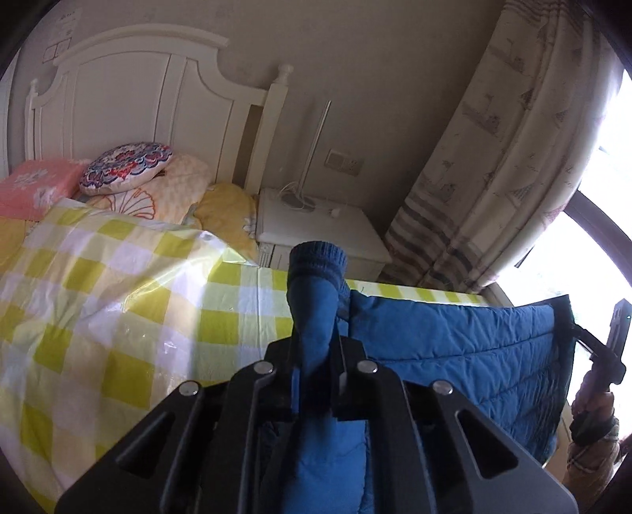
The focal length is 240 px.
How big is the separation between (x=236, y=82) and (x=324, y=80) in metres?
0.351

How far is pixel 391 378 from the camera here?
70 millimetres

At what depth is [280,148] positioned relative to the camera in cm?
95.4

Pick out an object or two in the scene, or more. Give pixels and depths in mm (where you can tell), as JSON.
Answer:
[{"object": "white nightstand", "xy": [316, 225], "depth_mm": 925}, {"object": "white headboard", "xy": [150, 91], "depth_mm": 634}, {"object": "blue quilted jacket", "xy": [454, 348]}]

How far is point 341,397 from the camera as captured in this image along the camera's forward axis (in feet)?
0.225

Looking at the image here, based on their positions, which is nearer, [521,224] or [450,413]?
[450,413]

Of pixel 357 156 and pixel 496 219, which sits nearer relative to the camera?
pixel 496 219

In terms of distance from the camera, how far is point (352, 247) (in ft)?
2.930

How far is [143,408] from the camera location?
17.3cm

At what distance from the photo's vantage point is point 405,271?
101.0 centimetres

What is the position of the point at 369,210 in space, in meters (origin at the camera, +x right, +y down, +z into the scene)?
(0.286, -0.254, 1.229)

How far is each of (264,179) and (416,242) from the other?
0.710 meters

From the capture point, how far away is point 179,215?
2.140 ft

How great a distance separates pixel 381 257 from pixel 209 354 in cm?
75.4

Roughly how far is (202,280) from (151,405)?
22.2 cm

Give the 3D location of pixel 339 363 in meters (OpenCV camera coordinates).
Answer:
(0.009, 0.037, 0.082)

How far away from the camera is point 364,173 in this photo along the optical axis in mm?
1094

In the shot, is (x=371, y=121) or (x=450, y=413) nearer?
(x=450, y=413)
